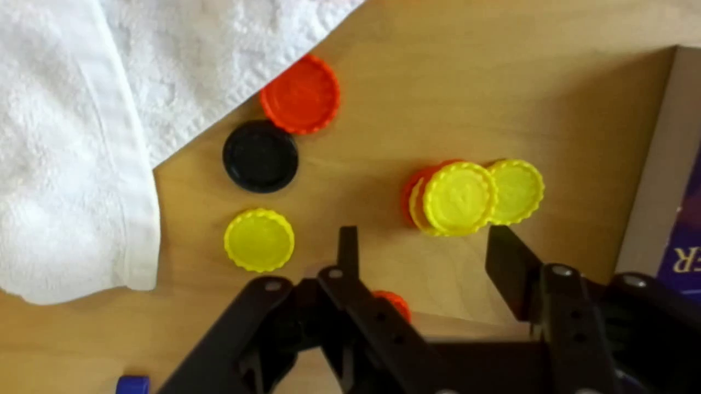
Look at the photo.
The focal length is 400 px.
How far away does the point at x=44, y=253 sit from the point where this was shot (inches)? 6.6 in.
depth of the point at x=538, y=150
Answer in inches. 7.1 in.
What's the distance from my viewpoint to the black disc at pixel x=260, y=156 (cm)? 17.0 cm.
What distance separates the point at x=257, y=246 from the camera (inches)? 7.4 in.
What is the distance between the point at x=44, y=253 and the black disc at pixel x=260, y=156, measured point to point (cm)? 9.8 cm.
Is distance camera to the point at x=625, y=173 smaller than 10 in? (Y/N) Y.
